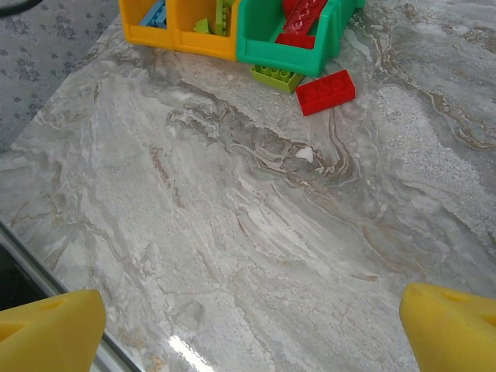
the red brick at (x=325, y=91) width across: 4 cm
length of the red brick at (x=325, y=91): 7 cm
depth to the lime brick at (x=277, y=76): 40 cm
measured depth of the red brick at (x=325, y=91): 36 cm
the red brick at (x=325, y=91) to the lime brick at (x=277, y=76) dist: 7 cm
